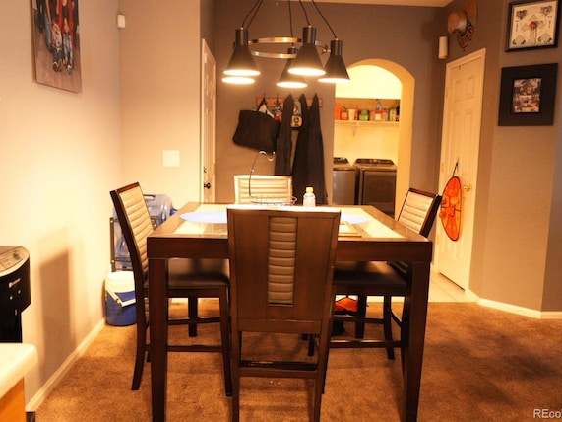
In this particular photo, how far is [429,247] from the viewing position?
6.66ft

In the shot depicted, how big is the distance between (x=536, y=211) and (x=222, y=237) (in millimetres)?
2550

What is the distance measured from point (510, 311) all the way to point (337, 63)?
8.03 ft

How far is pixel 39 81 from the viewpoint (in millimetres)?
2146

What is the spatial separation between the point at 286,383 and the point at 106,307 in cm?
142

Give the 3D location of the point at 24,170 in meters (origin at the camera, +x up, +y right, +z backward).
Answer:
(0.17, -1.09, -2.05)

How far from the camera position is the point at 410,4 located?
4738mm

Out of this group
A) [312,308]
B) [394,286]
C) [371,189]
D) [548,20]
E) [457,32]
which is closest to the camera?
[312,308]

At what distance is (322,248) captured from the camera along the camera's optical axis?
6.03ft

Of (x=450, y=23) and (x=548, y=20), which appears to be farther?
(x=450, y=23)

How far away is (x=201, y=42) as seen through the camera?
11.6 feet

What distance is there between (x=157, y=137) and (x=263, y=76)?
1677 mm

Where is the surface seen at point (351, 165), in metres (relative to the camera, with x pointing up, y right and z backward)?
(0.70, 1.09, -7.40)

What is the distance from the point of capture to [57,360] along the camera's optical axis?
246 cm

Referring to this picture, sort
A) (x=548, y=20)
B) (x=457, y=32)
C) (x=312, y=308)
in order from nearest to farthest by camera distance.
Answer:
1. (x=312, y=308)
2. (x=548, y=20)
3. (x=457, y=32)

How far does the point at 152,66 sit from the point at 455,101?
2.69m

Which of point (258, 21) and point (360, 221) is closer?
point (360, 221)

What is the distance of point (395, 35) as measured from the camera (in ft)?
15.8

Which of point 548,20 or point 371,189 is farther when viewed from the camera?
point 371,189

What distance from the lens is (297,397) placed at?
236cm

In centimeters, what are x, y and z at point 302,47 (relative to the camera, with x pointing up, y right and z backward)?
(76, 10, -225)

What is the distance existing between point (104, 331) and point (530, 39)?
11.5 ft

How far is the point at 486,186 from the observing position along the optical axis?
374cm
